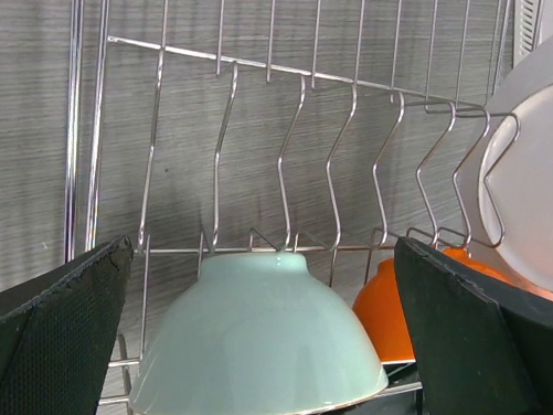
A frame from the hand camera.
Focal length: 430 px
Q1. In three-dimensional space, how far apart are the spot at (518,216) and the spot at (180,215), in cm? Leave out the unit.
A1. 20

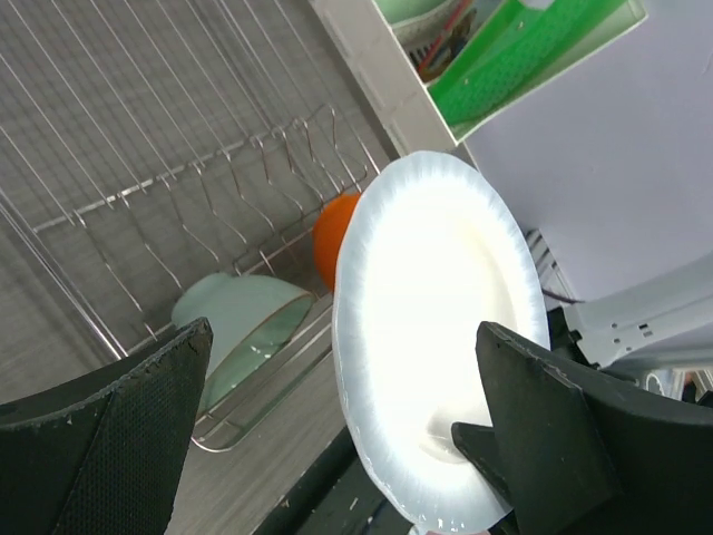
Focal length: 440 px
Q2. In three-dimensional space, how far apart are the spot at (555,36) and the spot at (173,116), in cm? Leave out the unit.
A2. 45

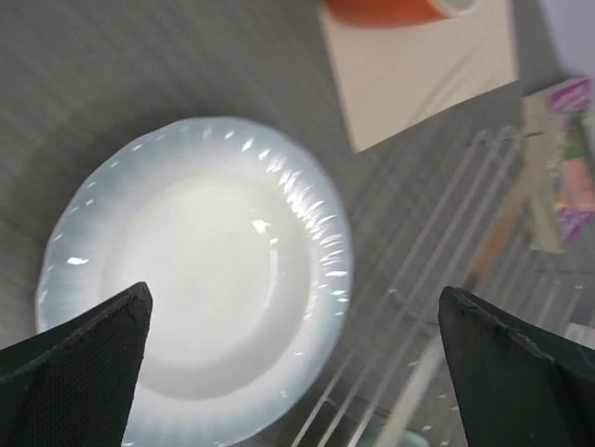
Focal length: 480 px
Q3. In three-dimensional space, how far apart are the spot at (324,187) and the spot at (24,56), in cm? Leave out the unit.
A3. 19

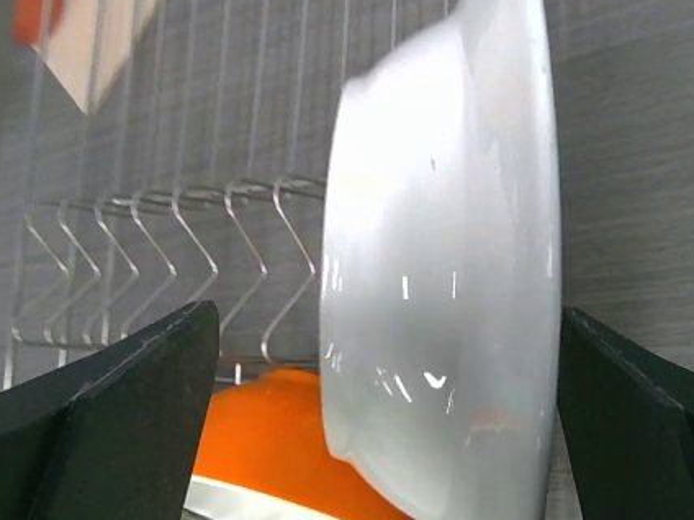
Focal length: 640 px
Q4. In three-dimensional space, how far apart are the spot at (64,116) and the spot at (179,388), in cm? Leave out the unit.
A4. 46

